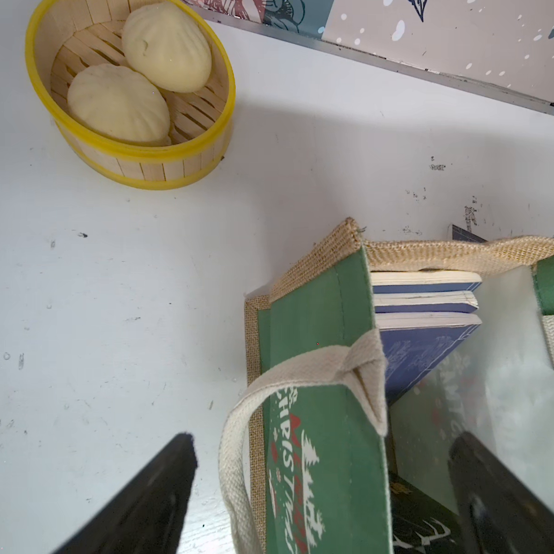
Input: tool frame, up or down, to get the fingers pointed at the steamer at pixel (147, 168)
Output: You'd move up.
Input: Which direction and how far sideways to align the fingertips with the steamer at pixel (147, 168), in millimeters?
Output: Something like 158 millimeters to the left.
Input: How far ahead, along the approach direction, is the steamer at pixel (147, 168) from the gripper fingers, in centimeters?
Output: Approx. 23.2 centimeters.
